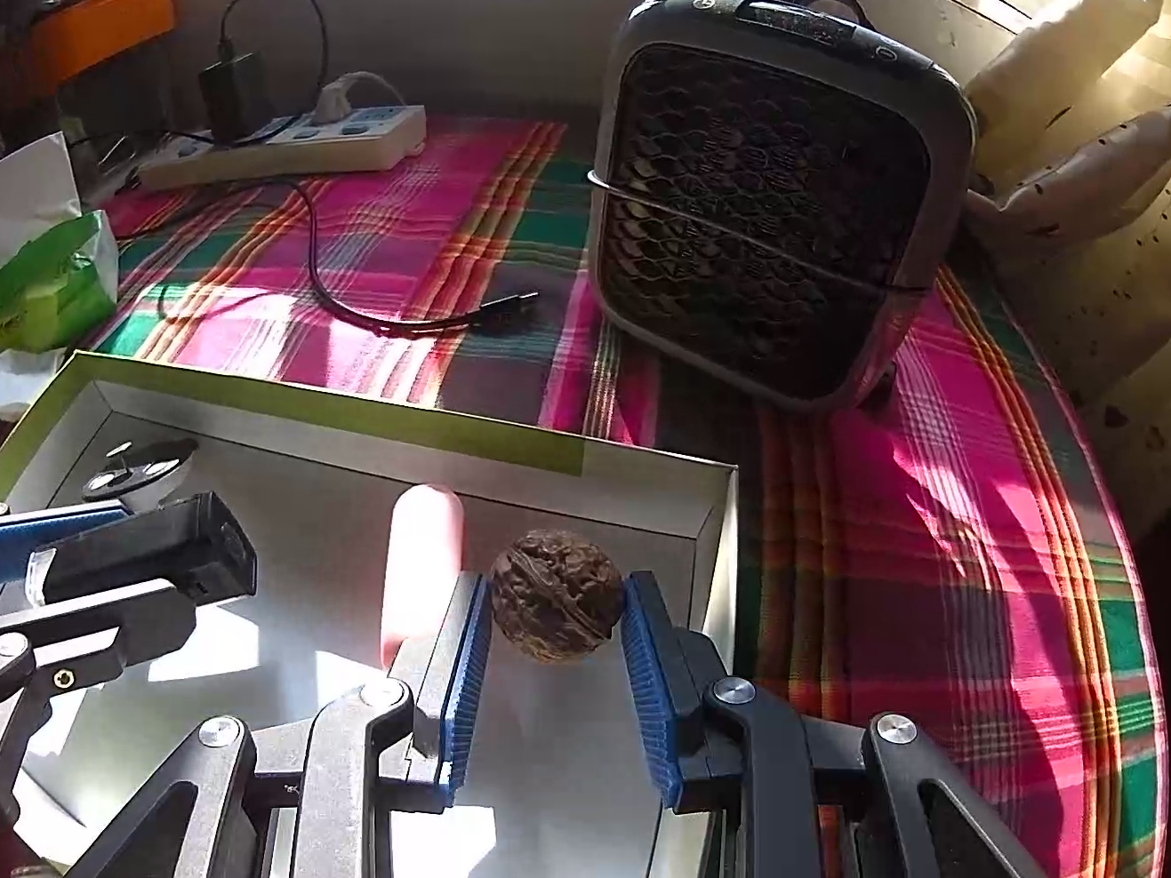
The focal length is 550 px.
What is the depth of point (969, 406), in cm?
20.0
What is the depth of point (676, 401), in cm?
18.8
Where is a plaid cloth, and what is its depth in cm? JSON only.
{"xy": [936, 562], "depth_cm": 15.1}
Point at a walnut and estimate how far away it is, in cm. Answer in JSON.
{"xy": [556, 594], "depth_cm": 11.2}
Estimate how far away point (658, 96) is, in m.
0.132
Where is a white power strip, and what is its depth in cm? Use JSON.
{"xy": [373, 137], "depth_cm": 30.2}
